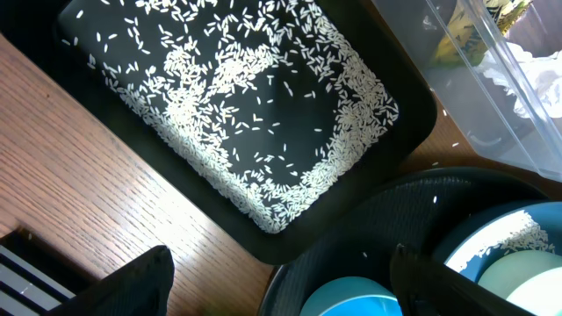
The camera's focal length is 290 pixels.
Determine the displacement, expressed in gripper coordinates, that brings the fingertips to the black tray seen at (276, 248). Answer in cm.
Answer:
0.6cm to the left, then 10.5cm down, then 11.4cm forward
